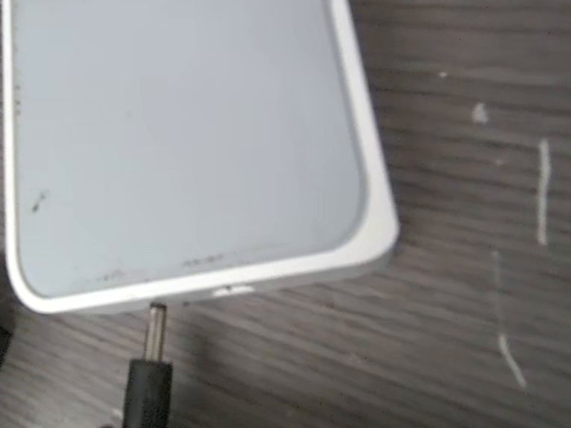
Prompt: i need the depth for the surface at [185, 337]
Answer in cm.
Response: About 10.2 centimetres from the camera.

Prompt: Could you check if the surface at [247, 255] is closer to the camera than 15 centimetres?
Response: yes

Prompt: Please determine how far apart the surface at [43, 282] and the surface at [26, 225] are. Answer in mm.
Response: roughly 12 millimetres

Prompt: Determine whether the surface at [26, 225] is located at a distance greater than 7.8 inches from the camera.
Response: no

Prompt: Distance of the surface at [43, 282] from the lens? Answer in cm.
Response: I'd estimate 8.8 centimetres.

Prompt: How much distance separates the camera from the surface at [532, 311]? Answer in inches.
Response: Around 3.7 inches.

